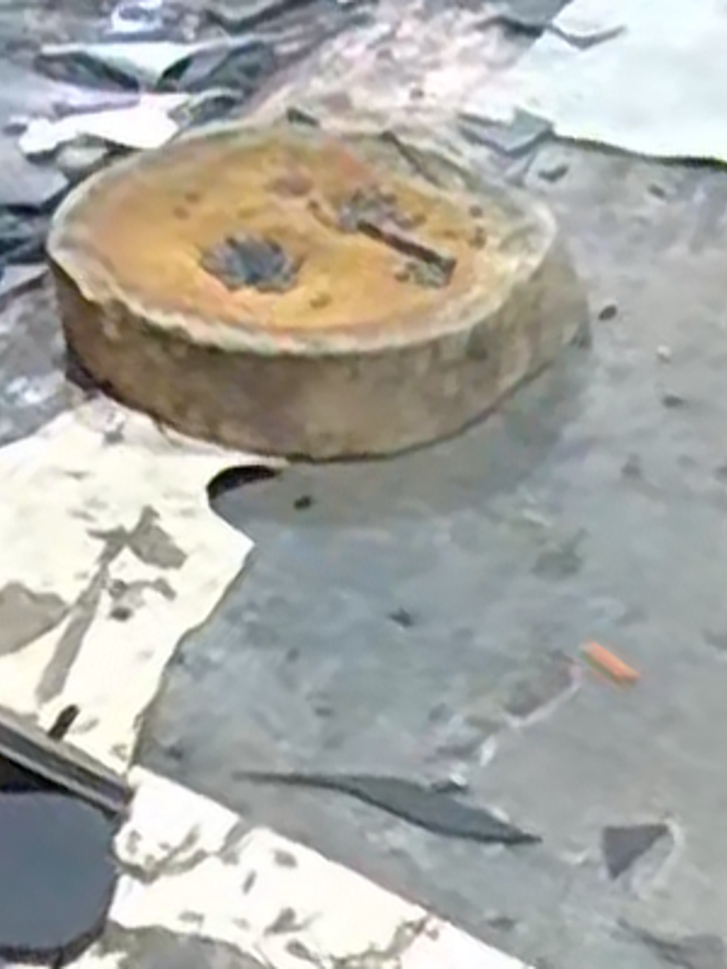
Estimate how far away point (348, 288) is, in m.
1.256
